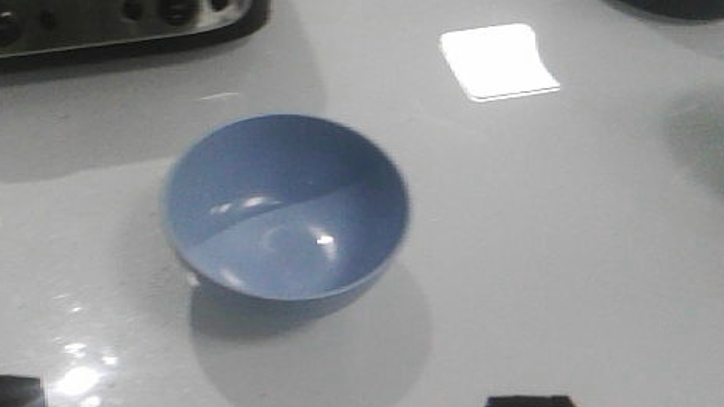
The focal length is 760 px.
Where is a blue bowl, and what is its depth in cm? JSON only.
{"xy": [286, 211], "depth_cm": 46.3}
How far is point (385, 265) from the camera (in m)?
0.38
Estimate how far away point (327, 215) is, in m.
0.46
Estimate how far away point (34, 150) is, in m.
0.50
